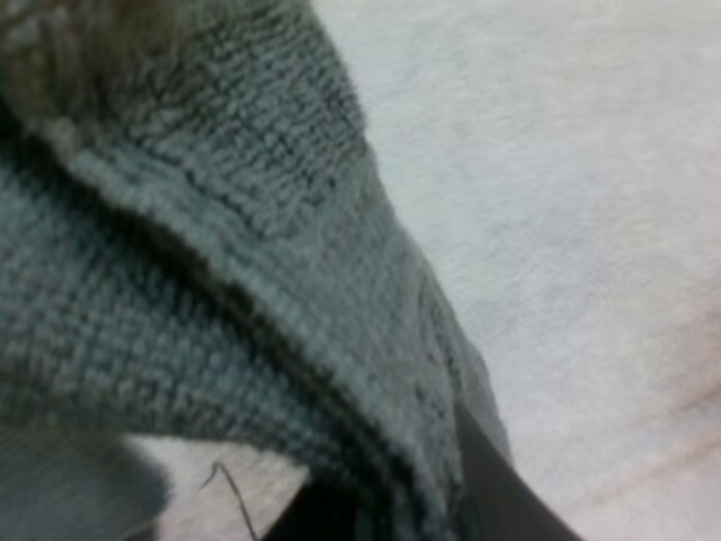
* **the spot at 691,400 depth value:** 391mm
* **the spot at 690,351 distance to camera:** 391mm
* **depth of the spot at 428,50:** 311mm
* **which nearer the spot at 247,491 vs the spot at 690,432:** The spot at 247,491
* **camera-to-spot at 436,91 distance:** 313mm
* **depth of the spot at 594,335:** 357mm
